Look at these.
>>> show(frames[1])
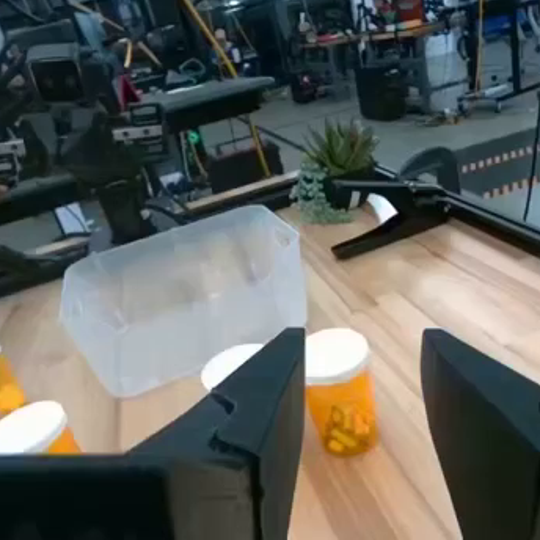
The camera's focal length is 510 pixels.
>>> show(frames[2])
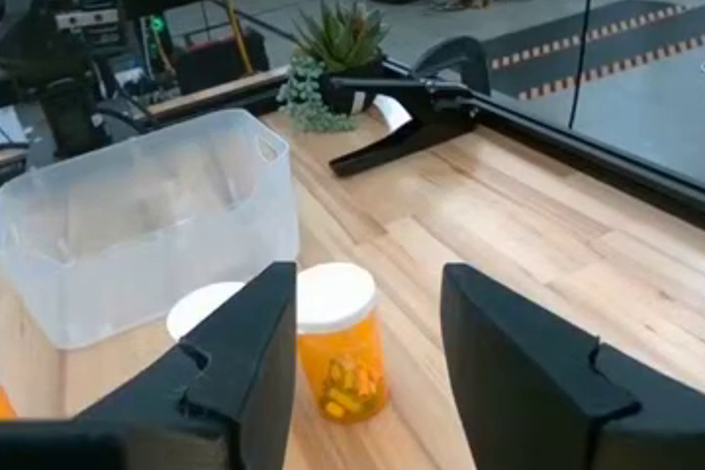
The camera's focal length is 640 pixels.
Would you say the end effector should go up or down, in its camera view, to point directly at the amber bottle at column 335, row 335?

Down

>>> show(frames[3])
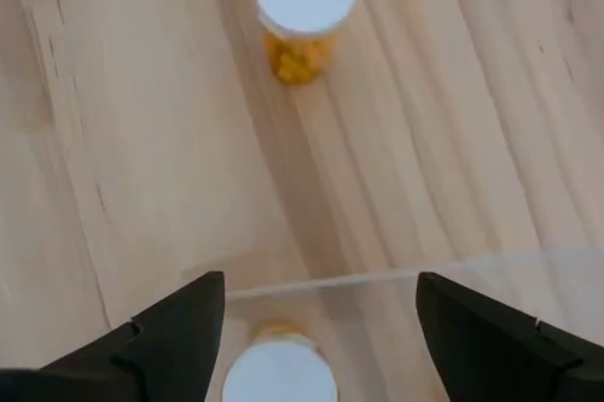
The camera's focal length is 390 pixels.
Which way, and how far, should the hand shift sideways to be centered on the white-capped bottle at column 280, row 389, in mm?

14 millimetres left

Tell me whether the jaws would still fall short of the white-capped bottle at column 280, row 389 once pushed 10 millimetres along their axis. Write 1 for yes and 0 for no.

1

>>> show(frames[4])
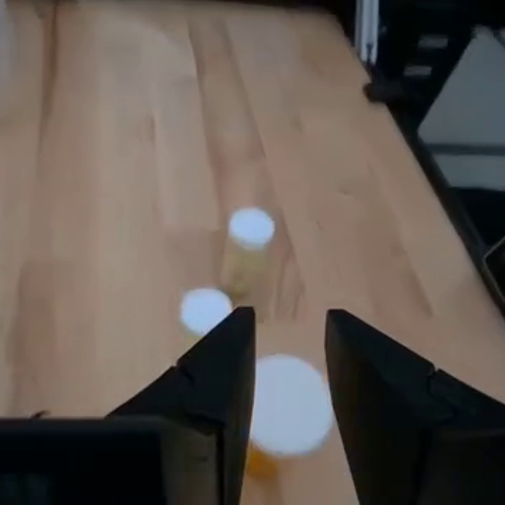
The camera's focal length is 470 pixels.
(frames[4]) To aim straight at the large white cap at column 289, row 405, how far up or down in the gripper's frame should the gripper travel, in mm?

84 millimetres down

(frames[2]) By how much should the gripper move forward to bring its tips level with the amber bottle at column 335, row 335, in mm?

143 millimetres

